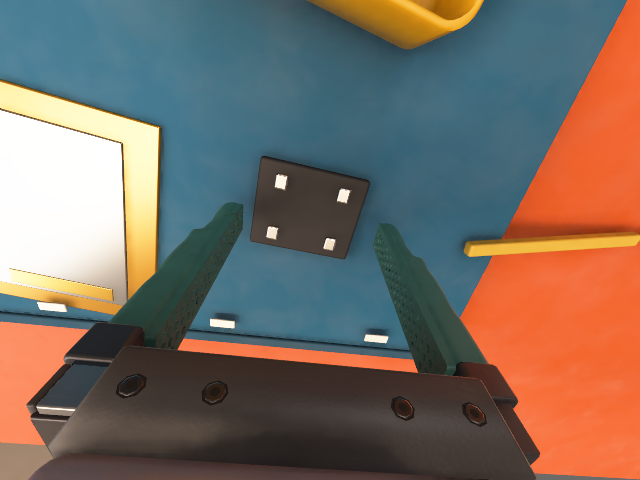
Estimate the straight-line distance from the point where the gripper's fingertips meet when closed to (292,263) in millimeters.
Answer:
50

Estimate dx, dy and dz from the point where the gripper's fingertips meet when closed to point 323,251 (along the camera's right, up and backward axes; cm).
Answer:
(0.8, -1.7, -2.8)

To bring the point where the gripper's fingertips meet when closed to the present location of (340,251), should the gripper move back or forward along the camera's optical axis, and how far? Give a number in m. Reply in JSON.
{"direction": "forward", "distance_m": 0.029}

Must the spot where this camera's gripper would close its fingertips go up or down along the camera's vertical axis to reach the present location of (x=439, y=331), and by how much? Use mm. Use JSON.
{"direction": "down", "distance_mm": 39}

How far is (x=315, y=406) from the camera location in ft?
0.173

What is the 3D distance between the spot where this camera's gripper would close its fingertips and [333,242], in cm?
2.8

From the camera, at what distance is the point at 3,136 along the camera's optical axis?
0.517 ft

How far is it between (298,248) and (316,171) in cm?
5.6

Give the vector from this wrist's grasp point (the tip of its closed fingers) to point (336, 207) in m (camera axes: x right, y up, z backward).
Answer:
(0.016, 0.013, -0.013)

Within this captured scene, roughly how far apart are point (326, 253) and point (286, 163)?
0.068m

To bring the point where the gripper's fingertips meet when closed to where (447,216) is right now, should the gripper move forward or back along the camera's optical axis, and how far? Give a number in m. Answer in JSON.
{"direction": "forward", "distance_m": 0.024}

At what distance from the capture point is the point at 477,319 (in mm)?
263

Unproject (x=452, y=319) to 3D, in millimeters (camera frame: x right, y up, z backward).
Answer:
(47, -28, -97)

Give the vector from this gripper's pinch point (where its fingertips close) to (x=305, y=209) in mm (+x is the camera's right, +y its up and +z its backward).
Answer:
(-4, 11, -13)

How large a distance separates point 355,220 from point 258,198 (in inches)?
2.57

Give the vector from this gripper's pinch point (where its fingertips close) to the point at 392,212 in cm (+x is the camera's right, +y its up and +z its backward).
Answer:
(5.6, 1.0, -2.1)

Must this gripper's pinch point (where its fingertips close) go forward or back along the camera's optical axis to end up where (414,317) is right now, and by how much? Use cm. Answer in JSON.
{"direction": "back", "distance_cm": 6.5}

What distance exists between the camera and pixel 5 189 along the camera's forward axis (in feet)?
0.565

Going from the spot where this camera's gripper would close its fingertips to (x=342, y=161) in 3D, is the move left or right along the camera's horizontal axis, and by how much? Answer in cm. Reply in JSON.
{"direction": "right", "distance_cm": 2.0}

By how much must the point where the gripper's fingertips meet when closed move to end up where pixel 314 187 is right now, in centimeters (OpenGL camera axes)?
(0.2, 2.5, -0.6)
